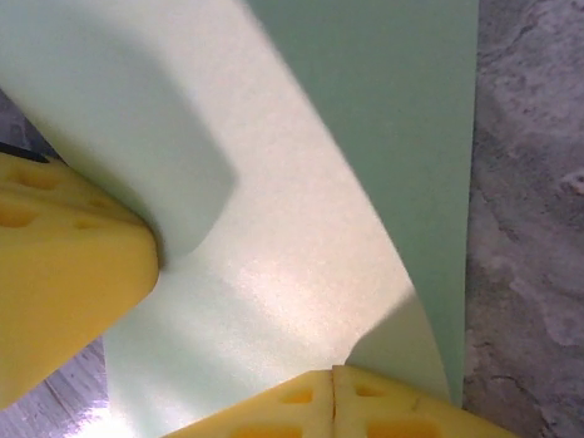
Prompt: What's the distance to the paper seen at (291, 245) from the camera position? In centimeters, please.
Response: 9

Prompt: Given 4 centimetres, is pixel (369, 126) nearer the camera than that?
Response: no

Prompt: In this picture, how far from the camera is pixel (370, 122)? In centimeters, please.
Response: 7

Prompt: What is the depth separation between pixel (350, 289) and pixel (171, 281), the farther of the two? In centimeters, please.
Response: 3

Prompt: please estimate depth for pixel (52, 72)
In centimeters, please.
Response: 12

Prompt: How far does the camera sit from pixel (579, 137)? In centimeters, please.
Response: 6

